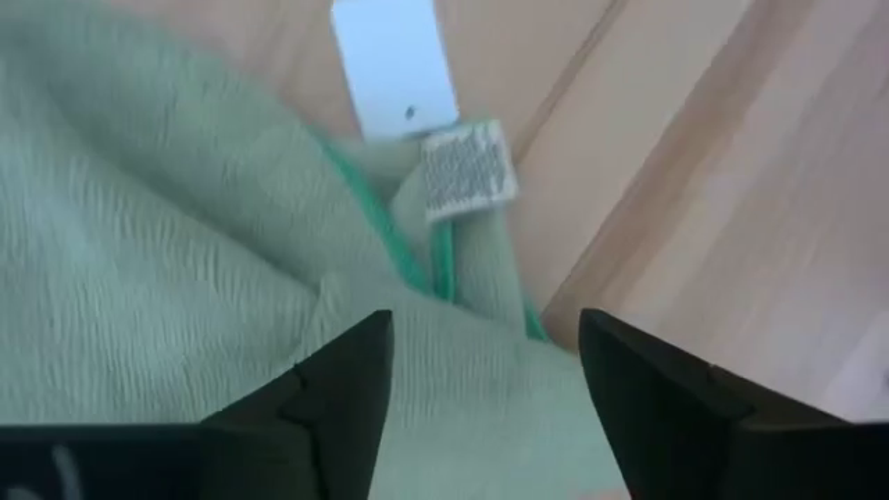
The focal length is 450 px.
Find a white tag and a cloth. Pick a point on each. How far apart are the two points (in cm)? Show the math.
White tag: pixel (384, 28), depth ≈ 15.5 cm
Cloth: pixel (211, 235), depth ≈ 13.7 cm
Difference in the image plane ≈ 8.8 cm
Depth difference = 15.5 − 13.7 = 1.8 cm
Straight-line distance = √(difference in the image plane² + depth difference²) = √(8.8² + 1.8²) = 9.0 cm
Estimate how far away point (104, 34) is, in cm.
14.0
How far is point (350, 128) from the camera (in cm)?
16.0
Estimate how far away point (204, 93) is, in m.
0.147
